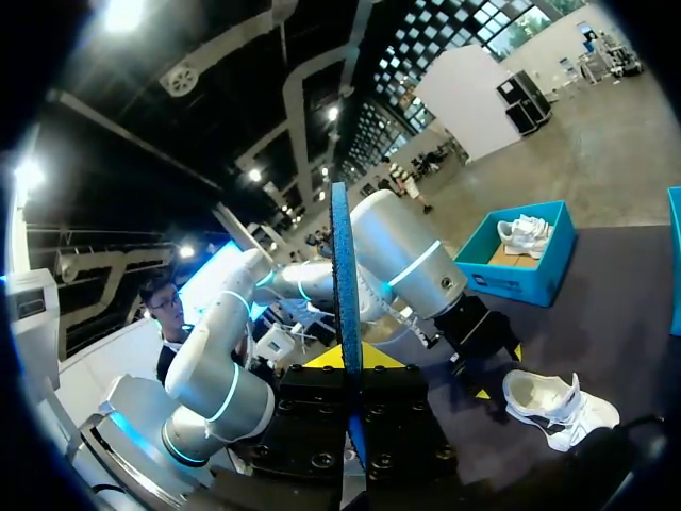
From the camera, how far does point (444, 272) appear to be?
0.281 metres

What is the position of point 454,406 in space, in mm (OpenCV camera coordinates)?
(254, 369, 445)

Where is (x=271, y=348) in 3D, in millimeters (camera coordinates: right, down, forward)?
(-1754, 1827, 4231)

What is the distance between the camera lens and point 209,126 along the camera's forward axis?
359.8 centimetres

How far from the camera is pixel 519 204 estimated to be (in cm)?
220.6

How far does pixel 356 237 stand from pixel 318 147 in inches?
299.25

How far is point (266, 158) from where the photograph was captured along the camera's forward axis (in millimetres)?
5693

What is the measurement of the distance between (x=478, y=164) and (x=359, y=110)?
4.344 meters

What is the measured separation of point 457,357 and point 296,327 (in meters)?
3.889

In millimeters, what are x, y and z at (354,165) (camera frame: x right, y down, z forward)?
(-19, -3305, 7226)

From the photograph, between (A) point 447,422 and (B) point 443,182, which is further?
(B) point 443,182

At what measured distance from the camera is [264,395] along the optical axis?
0.309m

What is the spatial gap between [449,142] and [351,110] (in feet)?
10.984

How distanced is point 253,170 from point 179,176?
2271 millimetres

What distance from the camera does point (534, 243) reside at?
21.77 inches

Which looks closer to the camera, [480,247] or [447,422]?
[447,422]

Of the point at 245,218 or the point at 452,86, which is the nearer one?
the point at 452,86

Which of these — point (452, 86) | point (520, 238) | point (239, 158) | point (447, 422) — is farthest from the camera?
point (239, 158)

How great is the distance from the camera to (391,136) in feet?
21.496

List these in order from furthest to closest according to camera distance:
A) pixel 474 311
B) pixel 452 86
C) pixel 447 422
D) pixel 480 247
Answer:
pixel 452 86, pixel 480 247, pixel 447 422, pixel 474 311

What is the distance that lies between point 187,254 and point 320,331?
16.819 feet

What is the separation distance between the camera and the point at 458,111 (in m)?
4.407

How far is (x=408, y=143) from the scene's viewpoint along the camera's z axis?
6.348 m
